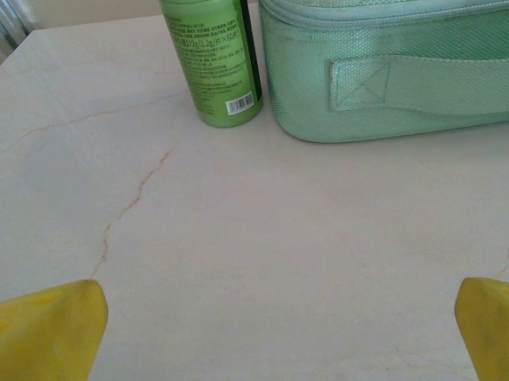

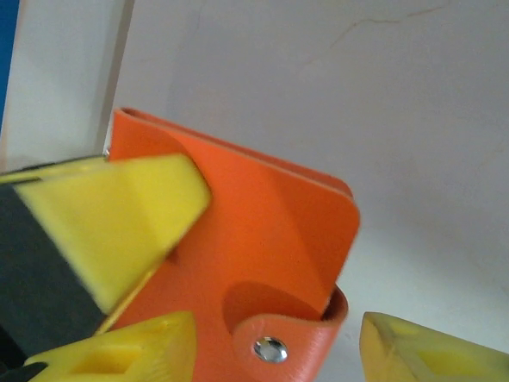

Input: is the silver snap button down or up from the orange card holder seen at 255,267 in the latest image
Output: Down
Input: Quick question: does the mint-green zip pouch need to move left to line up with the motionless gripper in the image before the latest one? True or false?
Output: True
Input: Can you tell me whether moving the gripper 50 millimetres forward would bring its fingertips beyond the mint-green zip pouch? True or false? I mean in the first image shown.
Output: False
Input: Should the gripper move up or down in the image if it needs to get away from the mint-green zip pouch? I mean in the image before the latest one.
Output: Down
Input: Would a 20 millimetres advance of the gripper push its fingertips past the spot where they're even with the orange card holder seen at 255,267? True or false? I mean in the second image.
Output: True
